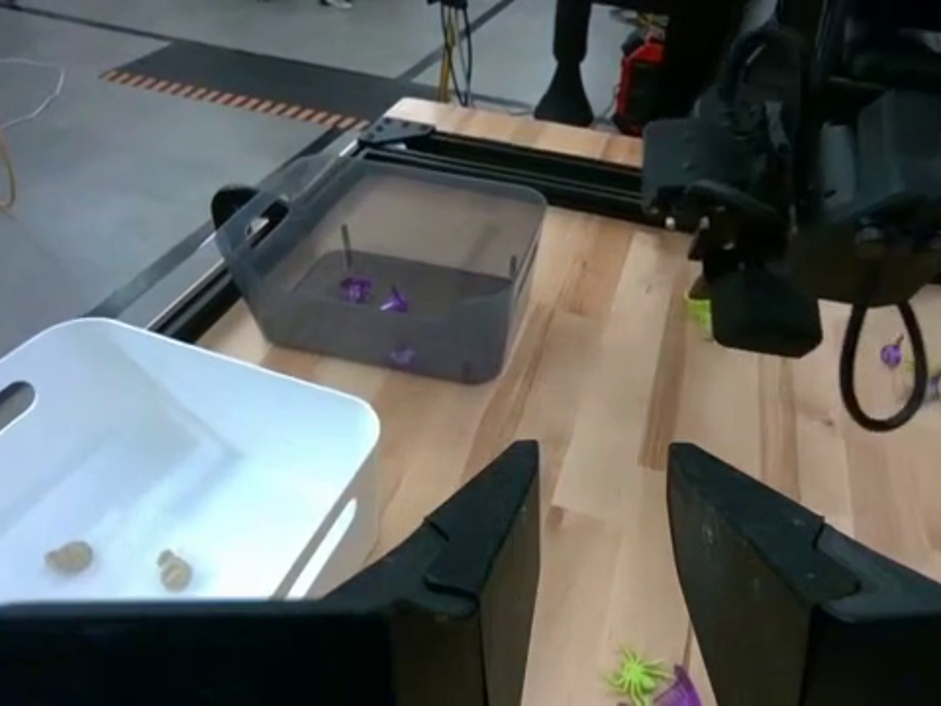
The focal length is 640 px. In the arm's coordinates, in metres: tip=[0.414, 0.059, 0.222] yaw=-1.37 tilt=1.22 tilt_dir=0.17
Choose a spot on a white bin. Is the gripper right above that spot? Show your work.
White bin: at (132, 481)
Spot straight below the gripper: below the picture
Error right in the picture: about -0.226 m
Error up in the picture: about 0.151 m
Picture right, in the arm's axes = (cos(yaw), sin(yaw)) = (cos(-1.37), sin(-1.37)) = (0.199, -0.980)
Picture up, in the arm's axes = (-sin(yaw), cos(yaw)) = (0.980, 0.199)
Move = error right * picture right + error up * picture up = -0.226 * (0.199, -0.980) + 0.151 * (0.980, 0.199) = (0.103, 0.252) m
Goal = tip + move = (0.414, 0.059) + (0.103, 0.252) = (0.517, 0.311) m
Length of the move = sqrt(0.103^2 + 0.252^2) = 0.272 m
Lined up (within 0.02 m)? 0.272 >= 0.02, so no
